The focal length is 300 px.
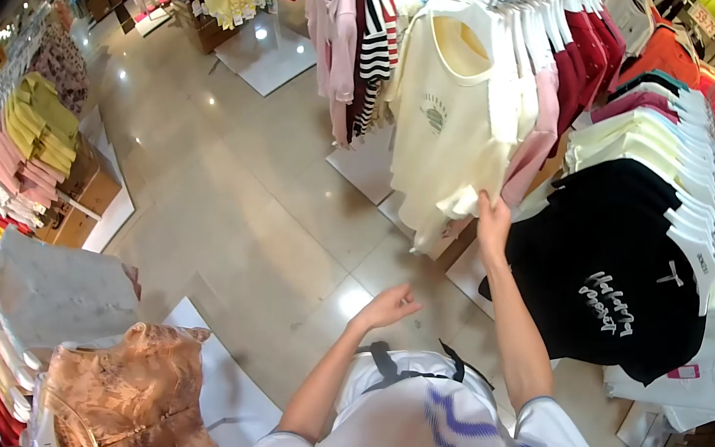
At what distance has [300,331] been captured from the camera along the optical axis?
142.2 cm

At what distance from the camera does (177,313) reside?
141.5 cm

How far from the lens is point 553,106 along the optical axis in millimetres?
399

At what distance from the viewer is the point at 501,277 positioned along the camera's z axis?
436mm

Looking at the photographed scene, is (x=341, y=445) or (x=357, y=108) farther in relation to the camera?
(x=357, y=108)

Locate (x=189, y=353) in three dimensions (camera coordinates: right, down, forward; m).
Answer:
(-0.468, 0.334, 0.671)

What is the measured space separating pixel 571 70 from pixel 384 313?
0.597 meters

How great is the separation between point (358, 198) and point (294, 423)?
135.4 cm

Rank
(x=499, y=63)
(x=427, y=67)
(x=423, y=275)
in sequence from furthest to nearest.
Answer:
1. (x=423, y=275)
2. (x=427, y=67)
3. (x=499, y=63)

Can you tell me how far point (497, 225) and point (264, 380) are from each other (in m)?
1.394

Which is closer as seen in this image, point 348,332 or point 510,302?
point 510,302

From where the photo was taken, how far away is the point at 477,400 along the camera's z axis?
37.6 centimetres

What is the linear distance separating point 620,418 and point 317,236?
248.2 cm

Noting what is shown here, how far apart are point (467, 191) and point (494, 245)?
0.118 meters

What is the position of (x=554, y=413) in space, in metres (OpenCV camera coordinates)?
(0.232, 0.234, 0.256)

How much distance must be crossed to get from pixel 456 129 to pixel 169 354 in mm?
822

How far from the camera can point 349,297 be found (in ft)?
4.746

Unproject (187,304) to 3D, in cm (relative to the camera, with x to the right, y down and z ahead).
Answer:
(-96.2, 42.8, 144.4)

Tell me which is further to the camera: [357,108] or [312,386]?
[357,108]

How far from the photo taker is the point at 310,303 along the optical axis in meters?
1.473

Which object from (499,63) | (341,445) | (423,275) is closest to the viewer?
(341,445)

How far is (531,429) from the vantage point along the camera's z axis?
9.90 inches

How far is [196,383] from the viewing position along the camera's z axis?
27.29 inches
